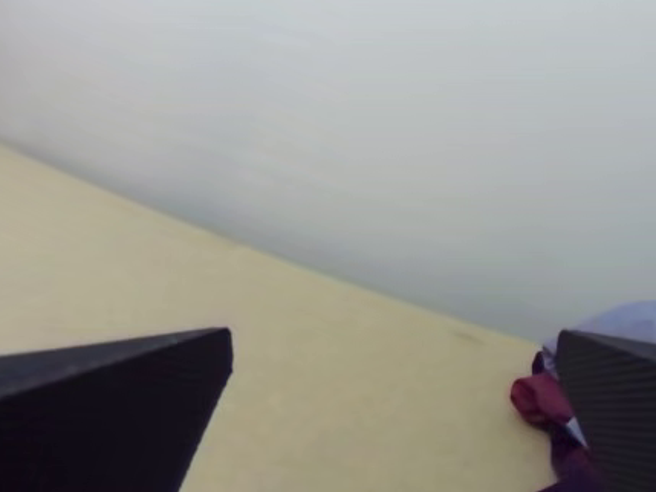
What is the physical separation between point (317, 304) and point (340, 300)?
33mm

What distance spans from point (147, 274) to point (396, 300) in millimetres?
303

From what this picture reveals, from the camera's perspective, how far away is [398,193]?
616mm

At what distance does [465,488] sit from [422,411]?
86mm

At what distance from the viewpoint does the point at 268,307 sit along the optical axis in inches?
19.39

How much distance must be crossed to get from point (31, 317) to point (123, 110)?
449 millimetres

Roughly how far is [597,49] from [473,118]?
16.9 cm

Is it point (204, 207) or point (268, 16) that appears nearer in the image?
point (268, 16)

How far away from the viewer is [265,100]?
64.9 cm

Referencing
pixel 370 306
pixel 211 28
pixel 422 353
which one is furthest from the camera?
pixel 211 28

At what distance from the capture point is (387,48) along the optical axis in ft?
1.93

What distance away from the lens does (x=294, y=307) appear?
50.5 cm

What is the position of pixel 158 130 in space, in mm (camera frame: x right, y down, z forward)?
(-244, -159, 709)

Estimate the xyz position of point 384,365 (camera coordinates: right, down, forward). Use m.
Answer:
(0.046, 0.101, 0.431)

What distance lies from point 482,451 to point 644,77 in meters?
0.45

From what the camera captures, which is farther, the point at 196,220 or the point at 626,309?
the point at 196,220

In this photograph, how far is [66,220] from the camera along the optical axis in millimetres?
570

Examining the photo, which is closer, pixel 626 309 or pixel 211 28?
pixel 626 309

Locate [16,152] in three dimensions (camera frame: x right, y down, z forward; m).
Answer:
(-0.553, -0.151, 0.795)

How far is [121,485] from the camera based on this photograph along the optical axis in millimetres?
68

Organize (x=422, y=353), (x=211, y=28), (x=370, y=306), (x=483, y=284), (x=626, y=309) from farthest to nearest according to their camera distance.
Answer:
(x=211, y=28) → (x=483, y=284) → (x=370, y=306) → (x=422, y=353) → (x=626, y=309)

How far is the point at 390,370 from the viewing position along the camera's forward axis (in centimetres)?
42.7

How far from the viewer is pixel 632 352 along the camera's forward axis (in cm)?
7.5
